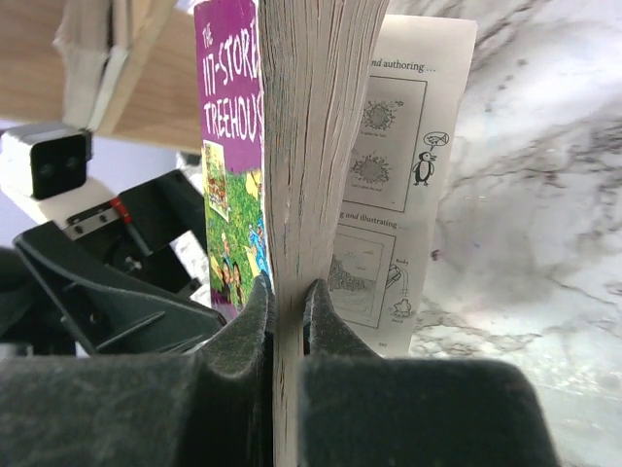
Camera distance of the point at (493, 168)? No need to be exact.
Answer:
28 cm, roughly.
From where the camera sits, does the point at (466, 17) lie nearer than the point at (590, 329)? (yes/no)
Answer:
No
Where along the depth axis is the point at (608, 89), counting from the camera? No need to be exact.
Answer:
The depth is 23 cm.
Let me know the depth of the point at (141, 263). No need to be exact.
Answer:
Somewhere near 28 cm.
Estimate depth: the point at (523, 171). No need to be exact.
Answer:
The depth is 27 cm.
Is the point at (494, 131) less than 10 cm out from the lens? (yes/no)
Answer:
No
